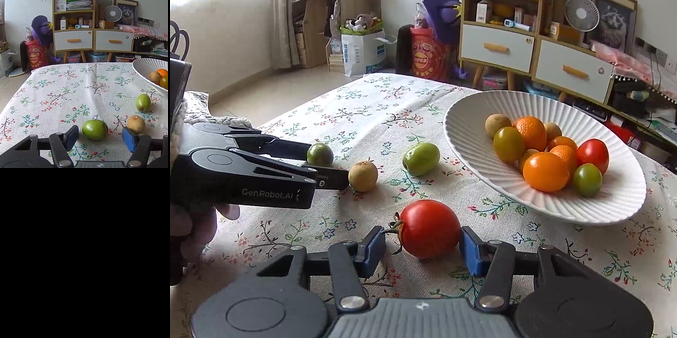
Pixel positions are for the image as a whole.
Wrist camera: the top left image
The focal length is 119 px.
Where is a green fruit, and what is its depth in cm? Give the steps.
Location: (94, 129)
Opposite edges: (81, 129), (108, 129)
Size in pixels = 108 − 81 = 27 px
True size ≈ 3.3 cm
Depth = focal length × true size ÷ size in pixels = 119 × 3.3 ÷ 27 = 14.5 cm
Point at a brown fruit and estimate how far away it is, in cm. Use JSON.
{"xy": [135, 124], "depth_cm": 15.2}
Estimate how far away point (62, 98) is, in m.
0.220
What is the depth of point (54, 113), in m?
0.187
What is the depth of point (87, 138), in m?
0.151
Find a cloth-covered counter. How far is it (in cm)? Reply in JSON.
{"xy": [71, 91], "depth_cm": 24.2}
